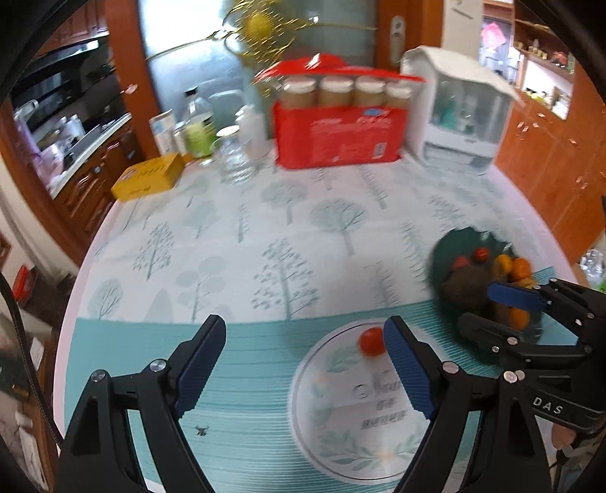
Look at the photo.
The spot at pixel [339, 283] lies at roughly 30.2 centimetres from the camera.
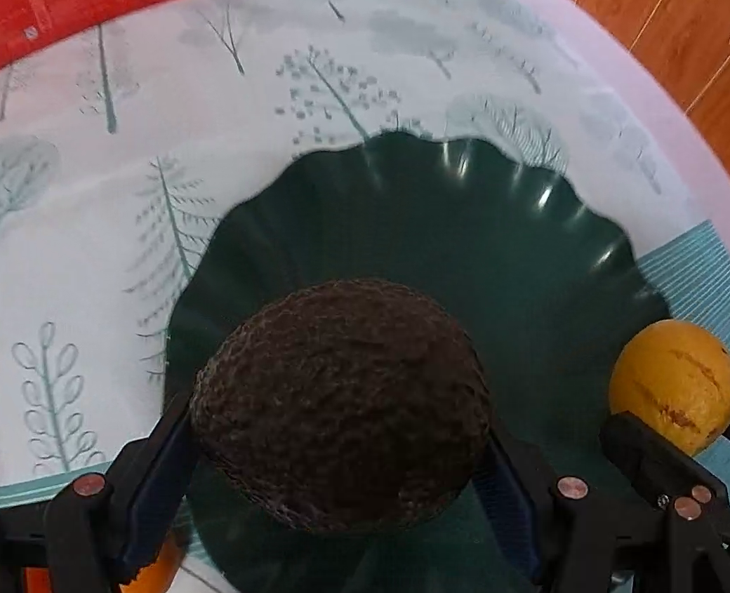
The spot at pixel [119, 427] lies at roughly 15.3 centimetres from the camera.
